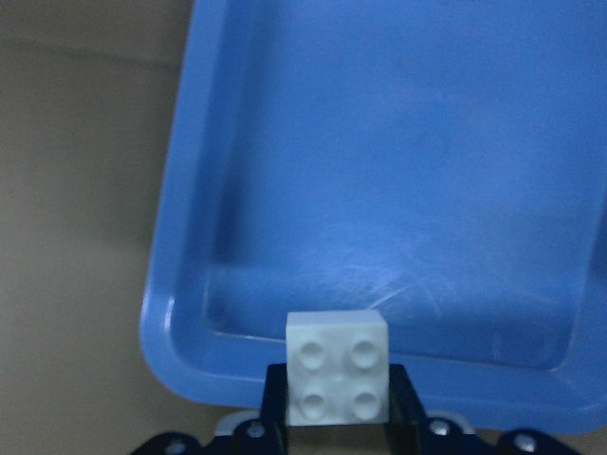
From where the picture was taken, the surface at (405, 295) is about 24.9 cm away.
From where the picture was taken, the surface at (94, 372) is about 23.4 cm away.
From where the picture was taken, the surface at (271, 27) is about 22.7 cm away.
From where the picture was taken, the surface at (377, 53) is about 23.5 cm away.
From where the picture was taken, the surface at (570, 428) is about 23.4 cm away.
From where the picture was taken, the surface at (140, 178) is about 22.8 cm away.
